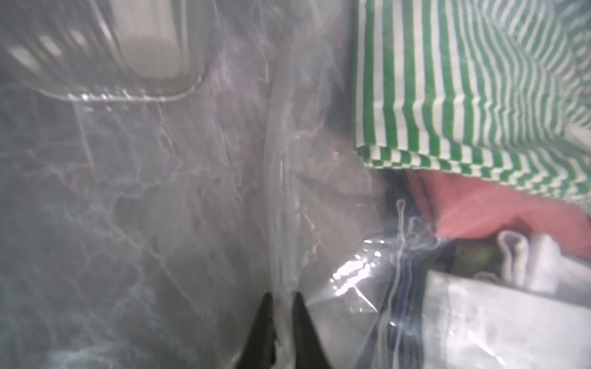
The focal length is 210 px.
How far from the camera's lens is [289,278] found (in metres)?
0.112

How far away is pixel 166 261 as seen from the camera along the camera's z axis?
88 mm

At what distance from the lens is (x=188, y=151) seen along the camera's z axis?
0.094m

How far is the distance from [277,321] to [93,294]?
2.99 inches

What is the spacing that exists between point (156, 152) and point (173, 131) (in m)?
0.011

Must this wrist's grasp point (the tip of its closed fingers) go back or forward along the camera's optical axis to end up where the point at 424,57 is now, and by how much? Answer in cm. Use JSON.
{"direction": "forward", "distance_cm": 2.1}

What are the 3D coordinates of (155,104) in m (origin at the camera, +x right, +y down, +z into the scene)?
(-0.058, -0.033, 0.090)

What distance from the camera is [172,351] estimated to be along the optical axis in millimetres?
87

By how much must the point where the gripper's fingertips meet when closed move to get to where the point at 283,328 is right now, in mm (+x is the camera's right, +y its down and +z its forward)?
(-3, 16, 6)

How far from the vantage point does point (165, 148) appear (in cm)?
9.0

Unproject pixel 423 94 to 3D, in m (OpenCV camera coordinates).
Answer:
(0.074, -0.046, 0.112)

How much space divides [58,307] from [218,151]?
0.259 feet

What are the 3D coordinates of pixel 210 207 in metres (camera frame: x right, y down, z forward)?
(-0.037, 0.010, 0.098)

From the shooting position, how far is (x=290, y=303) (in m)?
0.107

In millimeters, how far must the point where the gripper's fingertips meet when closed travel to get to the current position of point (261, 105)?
94

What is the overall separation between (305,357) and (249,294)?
0.157 ft

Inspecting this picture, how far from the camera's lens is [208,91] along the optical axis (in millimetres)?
100

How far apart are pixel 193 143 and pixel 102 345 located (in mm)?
82

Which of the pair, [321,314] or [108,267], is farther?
[321,314]

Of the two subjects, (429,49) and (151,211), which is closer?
(151,211)

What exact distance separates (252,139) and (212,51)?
0.144 ft

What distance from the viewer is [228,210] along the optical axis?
10.2cm

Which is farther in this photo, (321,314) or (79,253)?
(321,314)

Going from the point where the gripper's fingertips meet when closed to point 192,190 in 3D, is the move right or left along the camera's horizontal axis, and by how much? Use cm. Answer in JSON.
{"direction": "left", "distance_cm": 4.4}

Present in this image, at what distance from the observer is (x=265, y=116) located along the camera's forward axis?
114mm
